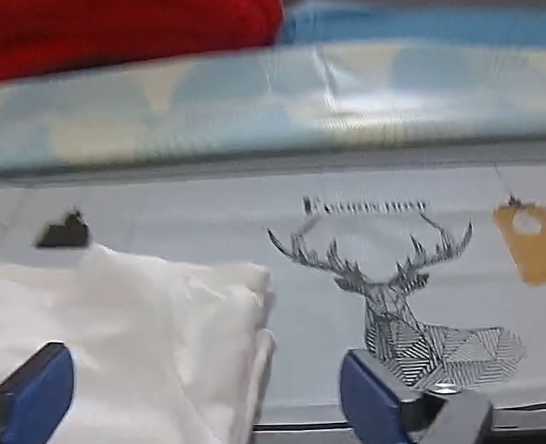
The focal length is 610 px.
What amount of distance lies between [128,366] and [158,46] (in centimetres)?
61.9

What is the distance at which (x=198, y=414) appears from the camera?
351 millimetres

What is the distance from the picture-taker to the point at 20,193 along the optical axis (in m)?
0.65

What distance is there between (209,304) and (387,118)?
379 millimetres

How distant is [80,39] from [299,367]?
65.7 centimetres

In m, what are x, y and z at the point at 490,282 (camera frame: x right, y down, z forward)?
(0.185, 0.051, 0.495)

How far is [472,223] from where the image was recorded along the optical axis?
0.56 m

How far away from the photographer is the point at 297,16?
1.00m

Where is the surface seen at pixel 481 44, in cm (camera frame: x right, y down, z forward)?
(34.7, -28.7, 93.6)

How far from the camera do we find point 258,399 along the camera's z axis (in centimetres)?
40.9

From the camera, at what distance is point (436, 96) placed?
2.580 ft

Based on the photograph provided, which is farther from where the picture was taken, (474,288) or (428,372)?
(474,288)

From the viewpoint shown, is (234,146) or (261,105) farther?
(261,105)

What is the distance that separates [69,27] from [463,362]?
731mm

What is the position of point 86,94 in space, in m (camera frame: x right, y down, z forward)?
(-0.264, -0.182, 0.831)

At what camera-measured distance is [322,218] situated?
582 millimetres

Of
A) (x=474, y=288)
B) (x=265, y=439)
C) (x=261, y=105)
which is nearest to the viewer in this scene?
(x=265, y=439)

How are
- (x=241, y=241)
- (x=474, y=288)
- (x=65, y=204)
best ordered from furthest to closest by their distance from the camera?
(x=65, y=204) > (x=241, y=241) > (x=474, y=288)

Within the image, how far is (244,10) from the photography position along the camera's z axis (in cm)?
85.1

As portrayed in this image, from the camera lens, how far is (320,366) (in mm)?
432

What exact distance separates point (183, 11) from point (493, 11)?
609mm

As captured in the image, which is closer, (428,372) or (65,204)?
(428,372)

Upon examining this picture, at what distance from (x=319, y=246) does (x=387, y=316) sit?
104mm
